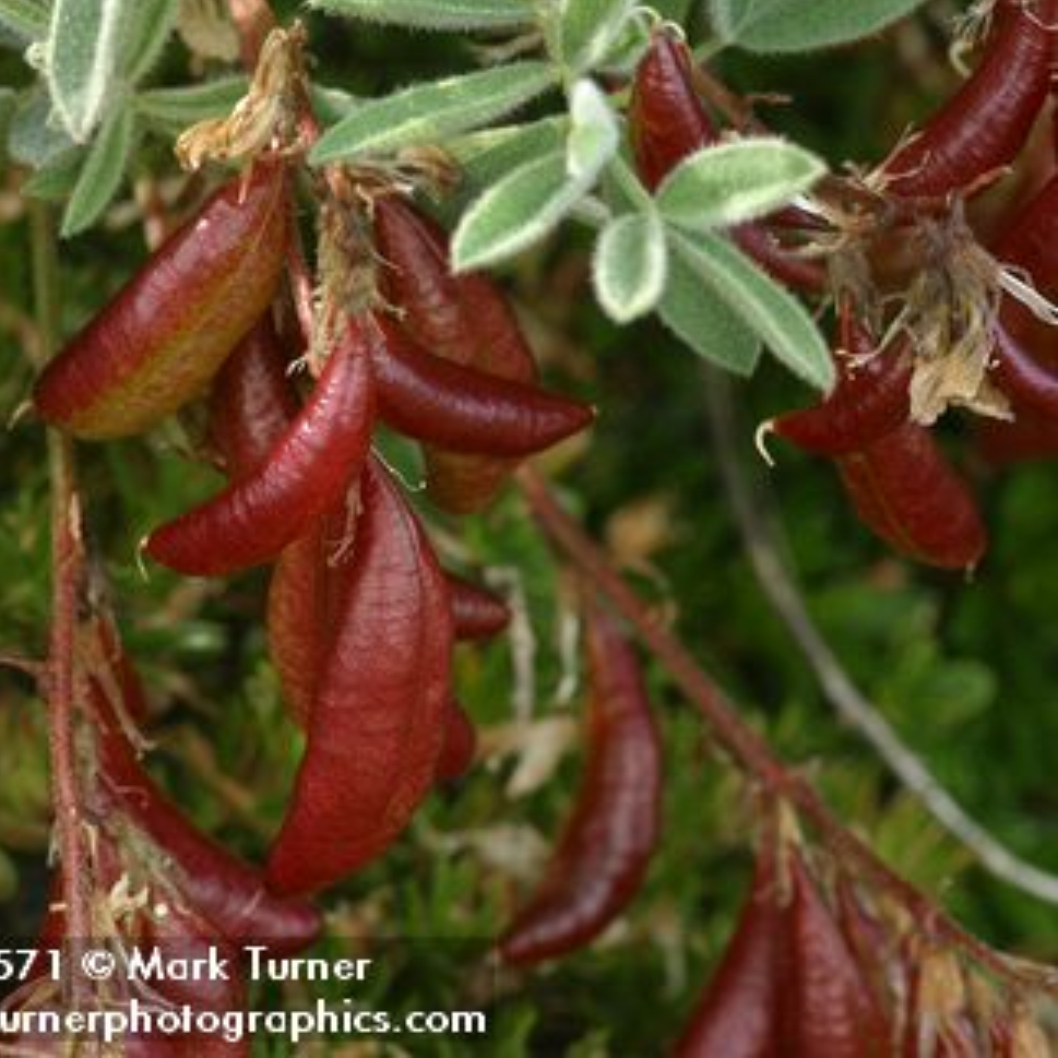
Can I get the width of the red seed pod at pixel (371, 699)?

0.8 centimeters

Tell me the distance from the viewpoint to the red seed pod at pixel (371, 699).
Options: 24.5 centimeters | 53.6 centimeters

24.5 centimeters

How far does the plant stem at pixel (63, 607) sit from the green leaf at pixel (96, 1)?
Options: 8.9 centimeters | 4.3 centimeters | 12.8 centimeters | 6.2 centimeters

4.3 centimeters

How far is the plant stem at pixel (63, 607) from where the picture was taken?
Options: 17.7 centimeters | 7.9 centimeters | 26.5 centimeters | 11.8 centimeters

26.5 centimeters

